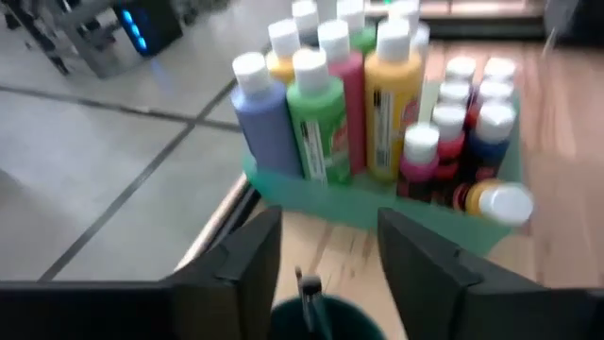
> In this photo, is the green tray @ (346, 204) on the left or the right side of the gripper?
right
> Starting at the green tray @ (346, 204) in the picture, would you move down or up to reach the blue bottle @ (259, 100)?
up
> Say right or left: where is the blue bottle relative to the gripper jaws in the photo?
left
